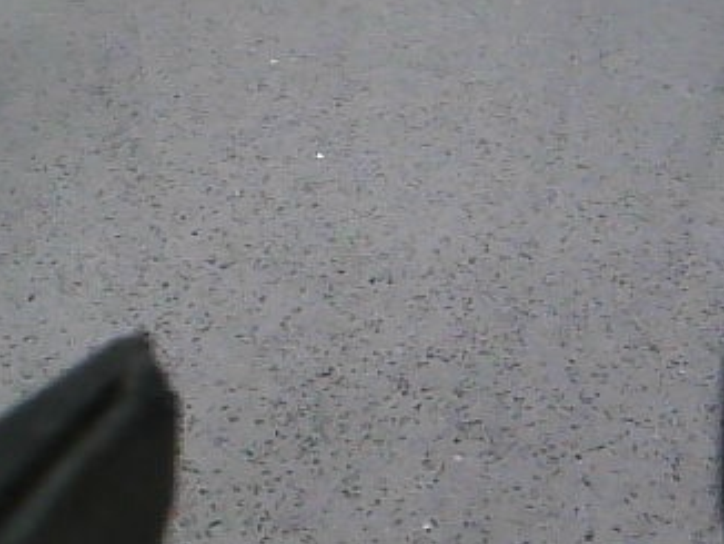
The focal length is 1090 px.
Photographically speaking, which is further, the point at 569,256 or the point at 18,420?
the point at 569,256

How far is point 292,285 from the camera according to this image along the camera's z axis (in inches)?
17.28

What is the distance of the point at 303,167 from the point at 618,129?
0.551ft

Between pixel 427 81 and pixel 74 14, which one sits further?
pixel 74 14

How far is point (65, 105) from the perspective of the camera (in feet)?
1.799

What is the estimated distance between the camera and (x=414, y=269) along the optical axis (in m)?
0.450

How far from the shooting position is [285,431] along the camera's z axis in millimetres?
375

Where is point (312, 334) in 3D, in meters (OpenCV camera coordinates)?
(-0.018, 0.023, 0.414)

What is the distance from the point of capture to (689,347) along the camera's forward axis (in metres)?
0.415

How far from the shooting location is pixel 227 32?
24.66 inches

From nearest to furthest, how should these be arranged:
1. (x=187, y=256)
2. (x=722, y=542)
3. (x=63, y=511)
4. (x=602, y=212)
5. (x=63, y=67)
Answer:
(x=63, y=511) < (x=722, y=542) < (x=187, y=256) < (x=602, y=212) < (x=63, y=67)

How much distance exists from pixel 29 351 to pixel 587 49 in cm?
37.4

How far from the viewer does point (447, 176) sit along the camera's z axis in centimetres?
51.0

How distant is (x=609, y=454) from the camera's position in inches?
14.53

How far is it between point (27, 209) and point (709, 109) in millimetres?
349

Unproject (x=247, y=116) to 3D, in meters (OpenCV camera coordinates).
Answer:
(-0.057, -0.078, 0.548)

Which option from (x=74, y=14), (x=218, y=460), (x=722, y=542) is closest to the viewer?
(x=722, y=542)

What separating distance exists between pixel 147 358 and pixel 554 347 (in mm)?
319

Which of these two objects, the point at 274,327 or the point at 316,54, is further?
the point at 316,54

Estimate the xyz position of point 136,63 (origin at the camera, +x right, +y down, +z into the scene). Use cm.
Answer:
(-11.9, -11.2, 59.0)

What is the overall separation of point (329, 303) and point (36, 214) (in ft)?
0.439

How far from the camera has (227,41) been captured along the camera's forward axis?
0.618 metres

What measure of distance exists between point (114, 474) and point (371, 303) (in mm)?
333
